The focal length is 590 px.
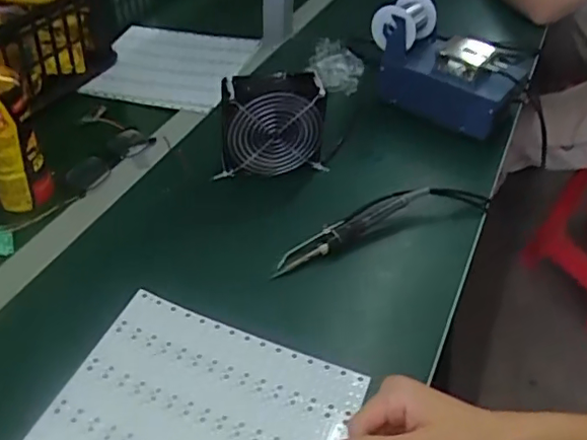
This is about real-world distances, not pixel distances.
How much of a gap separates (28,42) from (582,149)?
1.136 metres

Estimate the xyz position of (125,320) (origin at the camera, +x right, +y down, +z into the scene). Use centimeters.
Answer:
(-16.0, 9.6, 55.9)

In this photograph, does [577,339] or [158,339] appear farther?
[577,339]

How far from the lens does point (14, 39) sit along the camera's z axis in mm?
773

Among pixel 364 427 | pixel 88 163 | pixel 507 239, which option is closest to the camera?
pixel 364 427

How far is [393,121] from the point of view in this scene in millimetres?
865

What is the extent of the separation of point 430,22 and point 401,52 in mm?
102

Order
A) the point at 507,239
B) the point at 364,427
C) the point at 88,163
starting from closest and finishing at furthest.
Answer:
1. the point at 364,427
2. the point at 88,163
3. the point at 507,239

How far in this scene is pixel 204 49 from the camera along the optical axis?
1011 mm

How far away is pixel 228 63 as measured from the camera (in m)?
1.002

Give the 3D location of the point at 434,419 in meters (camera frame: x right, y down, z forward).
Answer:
(0.106, 0.151, 0.453)

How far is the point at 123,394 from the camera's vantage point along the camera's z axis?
51.0cm

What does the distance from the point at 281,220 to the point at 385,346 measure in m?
0.214

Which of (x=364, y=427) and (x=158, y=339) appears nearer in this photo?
(x=364, y=427)

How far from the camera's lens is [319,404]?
1.703 ft

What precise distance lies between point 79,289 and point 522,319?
1.373 metres

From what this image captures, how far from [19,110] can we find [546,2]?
1.129 metres

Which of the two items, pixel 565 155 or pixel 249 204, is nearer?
pixel 249 204

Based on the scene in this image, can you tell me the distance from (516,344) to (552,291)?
20.7cm

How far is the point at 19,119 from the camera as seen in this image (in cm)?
62.7

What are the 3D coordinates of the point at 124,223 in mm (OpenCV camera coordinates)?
(-194, 4, 673)

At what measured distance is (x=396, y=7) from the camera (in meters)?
0.909

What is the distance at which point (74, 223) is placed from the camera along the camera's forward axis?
2.287 feet
